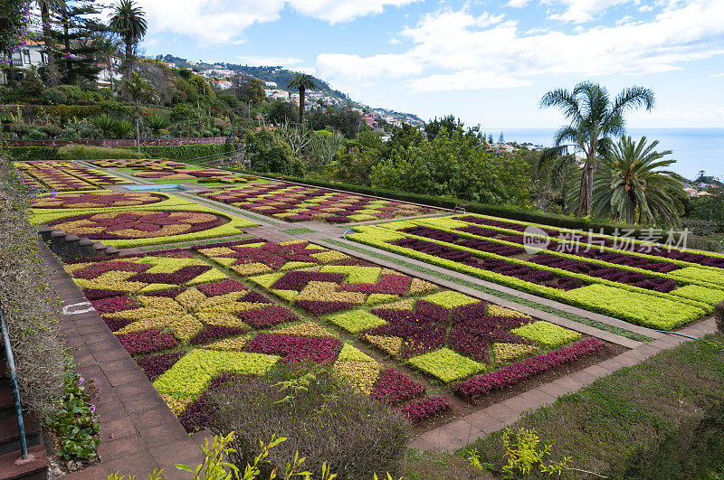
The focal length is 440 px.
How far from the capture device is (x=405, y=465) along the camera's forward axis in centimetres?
297

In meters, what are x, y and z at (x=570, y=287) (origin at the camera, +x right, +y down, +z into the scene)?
(4.39, 1.01, 9.27)

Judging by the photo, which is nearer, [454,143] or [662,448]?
[662,448]

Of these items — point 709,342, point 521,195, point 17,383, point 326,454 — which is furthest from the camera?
point 521,195

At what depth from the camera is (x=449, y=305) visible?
8055 millimetres

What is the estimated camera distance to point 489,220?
1628cm

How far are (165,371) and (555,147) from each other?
17364 mm

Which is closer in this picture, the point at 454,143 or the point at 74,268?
the point at 74,268

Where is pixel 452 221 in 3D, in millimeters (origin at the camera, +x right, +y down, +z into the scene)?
(3268, -650, 15828)

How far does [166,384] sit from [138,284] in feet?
13.5

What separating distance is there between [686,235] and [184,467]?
50.4 feet

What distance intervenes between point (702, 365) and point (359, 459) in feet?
16.7

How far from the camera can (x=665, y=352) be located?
596 centimetres

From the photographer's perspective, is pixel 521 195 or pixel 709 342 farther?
pixel 521 195

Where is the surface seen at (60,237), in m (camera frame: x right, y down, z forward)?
(-7.03, -0.06, 10.26)

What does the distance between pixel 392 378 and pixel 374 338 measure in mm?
1090

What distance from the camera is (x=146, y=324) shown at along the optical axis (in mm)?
6781

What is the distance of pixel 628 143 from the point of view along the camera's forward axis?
1752cm

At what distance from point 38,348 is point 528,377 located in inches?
209

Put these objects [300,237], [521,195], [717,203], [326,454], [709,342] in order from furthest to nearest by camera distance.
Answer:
[717,203], [521,195], [300,237], [709,342], [326,454]

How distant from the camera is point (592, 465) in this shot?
11.5 ft

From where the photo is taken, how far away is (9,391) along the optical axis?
3.79 metres

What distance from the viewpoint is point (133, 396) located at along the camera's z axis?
4836 mm
